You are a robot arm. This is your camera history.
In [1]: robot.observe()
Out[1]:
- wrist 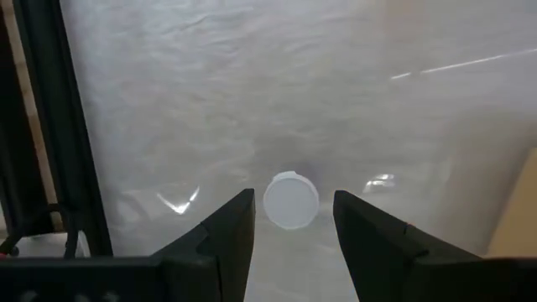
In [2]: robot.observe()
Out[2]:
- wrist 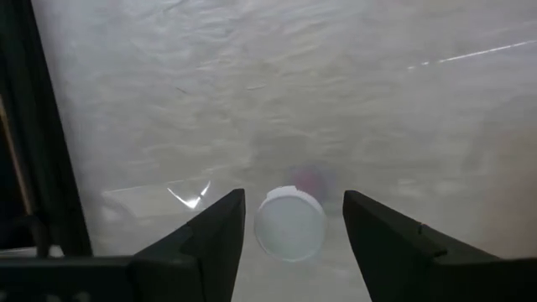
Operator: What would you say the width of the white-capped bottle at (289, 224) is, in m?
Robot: 0.029
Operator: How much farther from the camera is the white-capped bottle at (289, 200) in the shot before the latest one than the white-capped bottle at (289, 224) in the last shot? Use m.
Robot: 0.030
